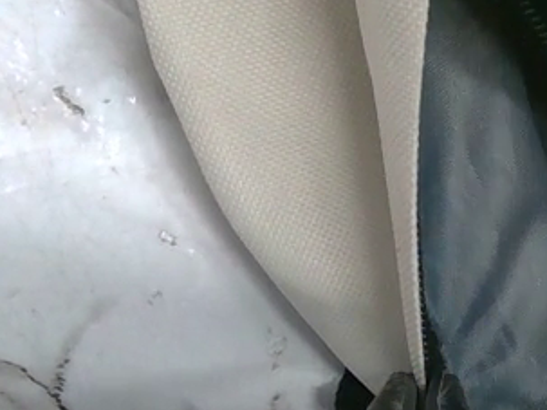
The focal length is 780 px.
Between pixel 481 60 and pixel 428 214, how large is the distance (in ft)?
0.106

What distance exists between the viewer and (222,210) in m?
0.152

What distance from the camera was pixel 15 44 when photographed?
0.488 ft

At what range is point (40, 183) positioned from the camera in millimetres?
149

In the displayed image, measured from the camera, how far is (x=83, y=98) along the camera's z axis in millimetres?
152

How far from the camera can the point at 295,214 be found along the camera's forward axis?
0.478 feet

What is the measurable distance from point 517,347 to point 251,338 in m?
0.055

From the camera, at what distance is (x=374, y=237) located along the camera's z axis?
0.142 meters

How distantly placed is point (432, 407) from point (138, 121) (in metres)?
0.077

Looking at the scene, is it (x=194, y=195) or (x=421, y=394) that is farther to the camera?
(x=194, y=195)

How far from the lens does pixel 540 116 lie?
0.502 feet

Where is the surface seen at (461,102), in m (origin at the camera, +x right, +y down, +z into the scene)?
(0.036, -0.020, 0.151)

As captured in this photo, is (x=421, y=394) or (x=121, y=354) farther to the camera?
(x=121, y=354)

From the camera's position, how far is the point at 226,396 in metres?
0.159

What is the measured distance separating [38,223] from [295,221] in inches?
1.72

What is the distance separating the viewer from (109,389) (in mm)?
151

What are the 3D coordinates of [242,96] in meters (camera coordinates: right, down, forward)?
(-0.004, -0.019, 0.145)

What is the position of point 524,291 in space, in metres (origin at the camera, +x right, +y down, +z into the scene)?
(0.052, 0.018, 0.155)

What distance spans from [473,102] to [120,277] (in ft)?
0.243
